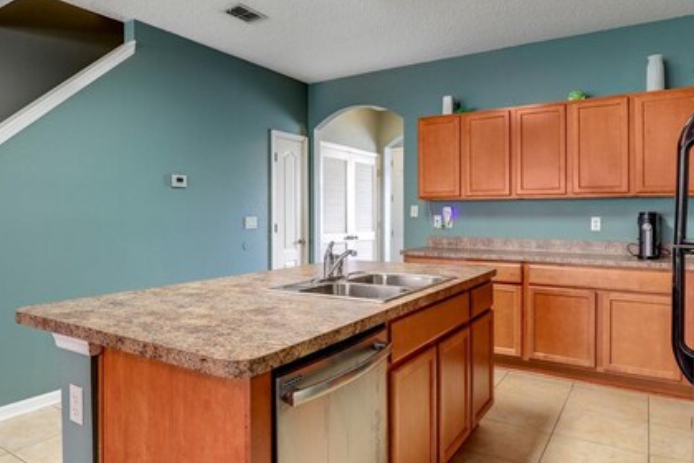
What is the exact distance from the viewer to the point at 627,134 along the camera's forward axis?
3843 mm

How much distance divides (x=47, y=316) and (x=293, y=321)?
2.58 ft

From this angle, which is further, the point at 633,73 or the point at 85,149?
the point at 633,73

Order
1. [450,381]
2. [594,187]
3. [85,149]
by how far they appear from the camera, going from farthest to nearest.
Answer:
[594,187] > [85,149] > [450,381]

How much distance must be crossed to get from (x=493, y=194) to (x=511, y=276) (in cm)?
82

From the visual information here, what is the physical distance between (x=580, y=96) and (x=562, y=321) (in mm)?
1845

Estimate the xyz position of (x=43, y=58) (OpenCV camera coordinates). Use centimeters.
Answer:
(-269, -153, 398)

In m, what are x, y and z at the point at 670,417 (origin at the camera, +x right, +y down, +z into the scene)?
(1.98, 1.14, 3.20)

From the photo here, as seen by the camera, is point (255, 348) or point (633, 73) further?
point (633, 73)

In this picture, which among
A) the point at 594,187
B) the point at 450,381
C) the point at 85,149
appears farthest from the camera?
the point at 594,187

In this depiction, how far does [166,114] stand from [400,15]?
2.08 meters

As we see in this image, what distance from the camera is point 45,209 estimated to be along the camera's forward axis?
10.4 ft

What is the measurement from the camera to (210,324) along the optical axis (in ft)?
4.57

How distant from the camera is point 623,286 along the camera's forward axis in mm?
3578

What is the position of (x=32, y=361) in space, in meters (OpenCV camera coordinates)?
(-2.14, 0.88, 3.11)

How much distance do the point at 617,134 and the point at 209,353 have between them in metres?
3.80

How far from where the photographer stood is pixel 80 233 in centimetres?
339

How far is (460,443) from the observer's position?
2431 millimetres

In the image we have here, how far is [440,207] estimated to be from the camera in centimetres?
495

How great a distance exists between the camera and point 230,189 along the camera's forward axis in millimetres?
4622

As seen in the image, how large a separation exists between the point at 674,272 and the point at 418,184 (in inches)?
133

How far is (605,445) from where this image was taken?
2799mm

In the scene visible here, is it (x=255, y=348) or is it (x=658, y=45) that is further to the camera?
(x=658, y=45)
